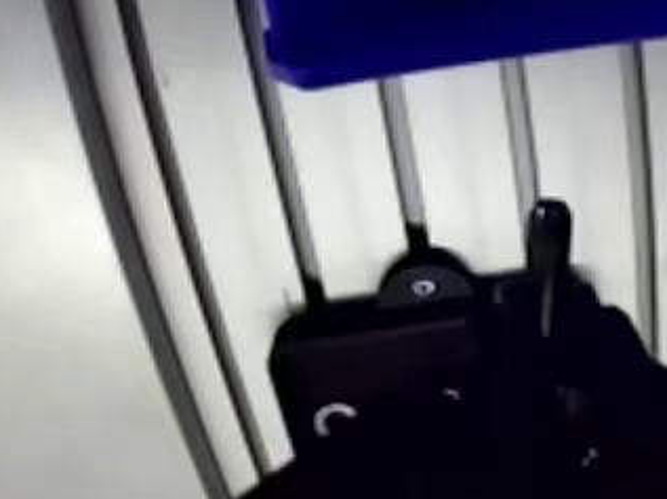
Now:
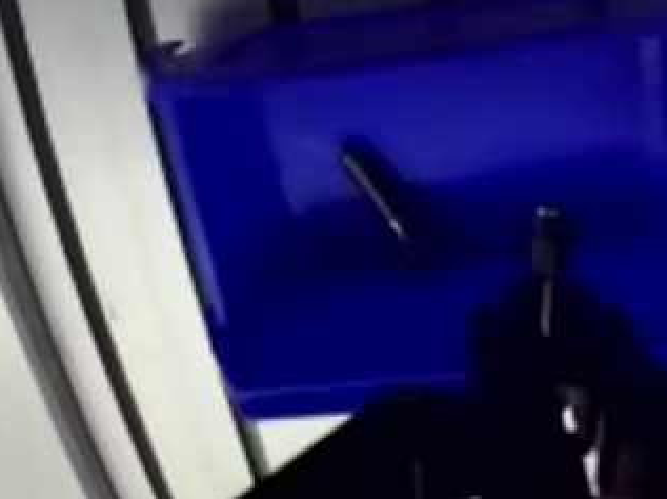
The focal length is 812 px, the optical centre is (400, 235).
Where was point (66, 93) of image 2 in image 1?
out of view
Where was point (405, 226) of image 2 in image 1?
out of view
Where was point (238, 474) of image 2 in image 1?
[280, 249]
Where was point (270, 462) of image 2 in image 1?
[312, 230]
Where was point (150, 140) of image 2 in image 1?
out of view
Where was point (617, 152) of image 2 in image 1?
out of view
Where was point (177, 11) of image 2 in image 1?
out of view
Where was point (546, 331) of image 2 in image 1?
on the gripper
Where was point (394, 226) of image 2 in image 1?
out of view
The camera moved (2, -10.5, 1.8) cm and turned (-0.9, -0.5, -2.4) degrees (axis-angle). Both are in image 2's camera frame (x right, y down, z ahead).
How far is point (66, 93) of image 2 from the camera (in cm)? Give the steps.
Match in image 1: out of view, so can't triangulate
Depth ≈ 26.6 cm
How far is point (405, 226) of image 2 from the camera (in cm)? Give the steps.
Match in image 1: out of view, so can't triangulate
Depth ≈ 27.1 cm
